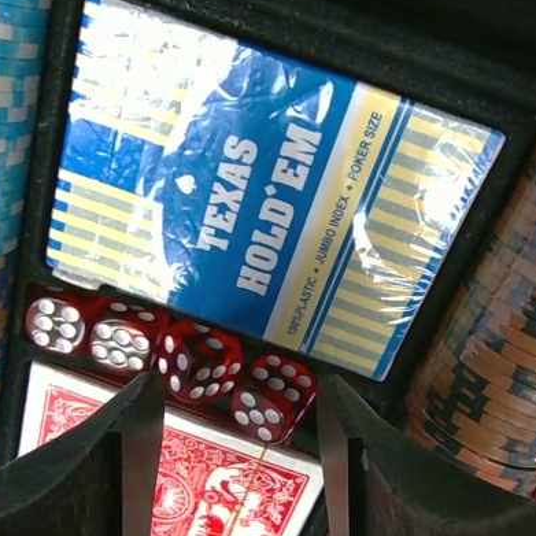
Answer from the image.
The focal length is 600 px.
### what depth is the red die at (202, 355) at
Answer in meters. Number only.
0.157

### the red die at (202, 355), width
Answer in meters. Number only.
0.022

